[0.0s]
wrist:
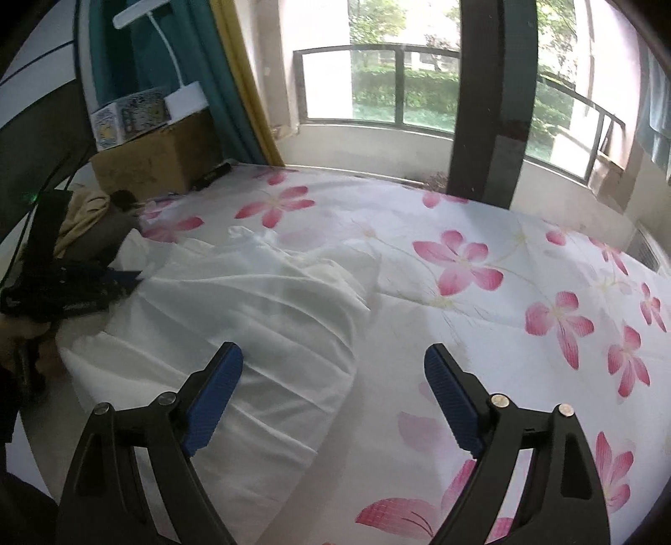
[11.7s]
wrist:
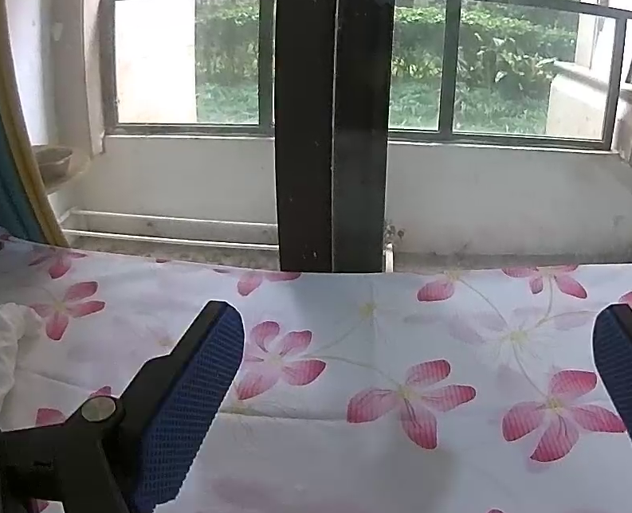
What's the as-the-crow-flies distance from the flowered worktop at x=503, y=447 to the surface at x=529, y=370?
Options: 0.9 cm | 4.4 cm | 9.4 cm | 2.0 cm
9.4 cm
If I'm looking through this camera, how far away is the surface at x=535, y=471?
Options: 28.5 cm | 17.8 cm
28.5 cm
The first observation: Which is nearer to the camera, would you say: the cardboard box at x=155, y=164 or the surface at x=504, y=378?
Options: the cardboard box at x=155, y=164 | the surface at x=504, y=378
the surface at x=504, y=378
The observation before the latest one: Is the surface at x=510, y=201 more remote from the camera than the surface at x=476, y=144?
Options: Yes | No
Yes
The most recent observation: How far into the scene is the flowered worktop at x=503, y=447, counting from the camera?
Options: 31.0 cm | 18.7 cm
31.0 cm
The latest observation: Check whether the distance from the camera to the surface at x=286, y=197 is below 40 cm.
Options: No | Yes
No
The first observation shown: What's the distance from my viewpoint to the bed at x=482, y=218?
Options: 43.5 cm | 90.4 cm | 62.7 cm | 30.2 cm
30.2 cm
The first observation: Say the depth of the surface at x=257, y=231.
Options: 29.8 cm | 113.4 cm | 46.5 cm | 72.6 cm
29.8 cm
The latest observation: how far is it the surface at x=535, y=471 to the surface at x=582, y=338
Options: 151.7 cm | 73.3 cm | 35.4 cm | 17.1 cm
17.1 cm
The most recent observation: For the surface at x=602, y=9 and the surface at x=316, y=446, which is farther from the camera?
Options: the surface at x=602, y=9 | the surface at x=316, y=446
the surface at x=602, y=9
